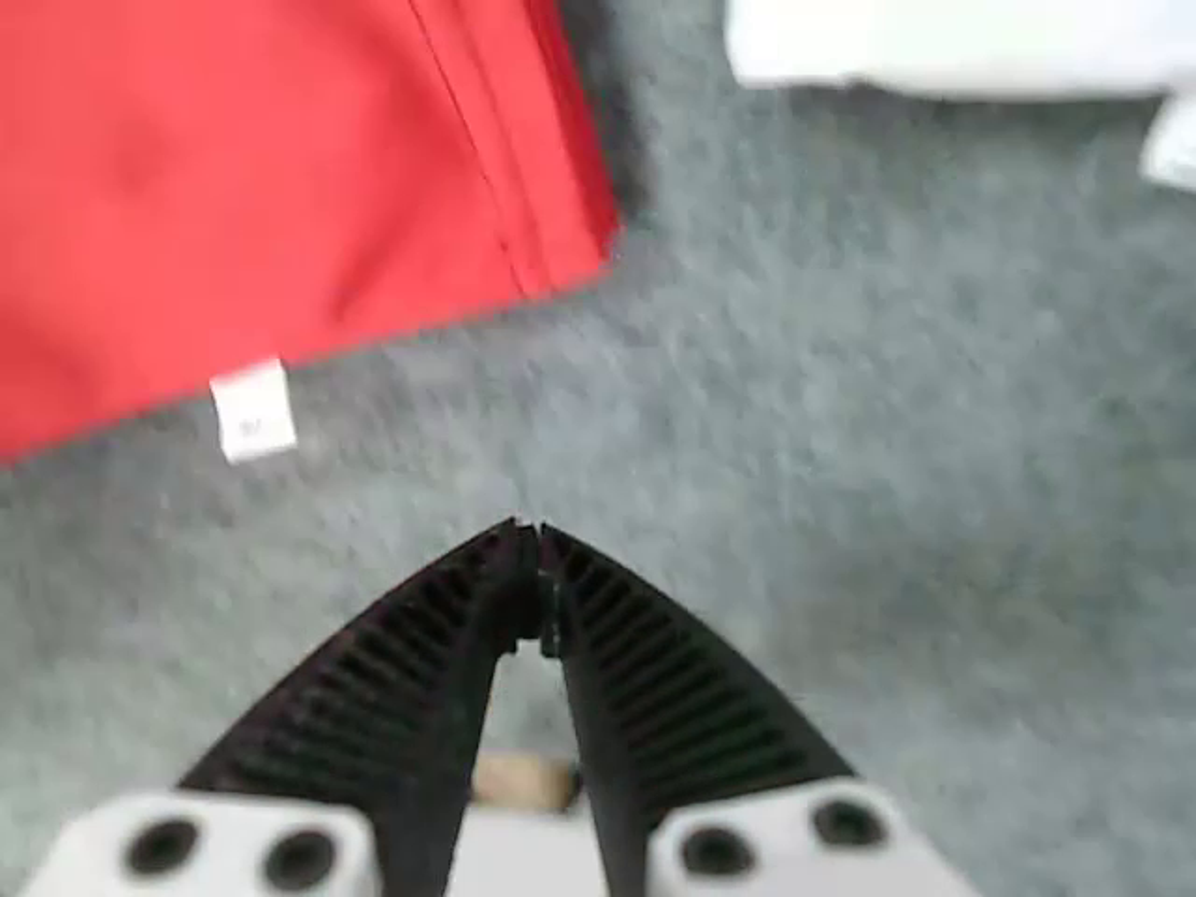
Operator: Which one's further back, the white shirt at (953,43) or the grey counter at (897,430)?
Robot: the grey counter
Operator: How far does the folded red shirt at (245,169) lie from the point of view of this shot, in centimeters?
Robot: about 16.8 cm
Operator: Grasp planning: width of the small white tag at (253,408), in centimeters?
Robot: about 1.8 cm
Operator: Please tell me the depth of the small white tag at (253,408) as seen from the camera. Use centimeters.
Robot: about 19.2 cm
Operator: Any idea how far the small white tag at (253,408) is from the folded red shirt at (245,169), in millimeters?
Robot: about 53 mm
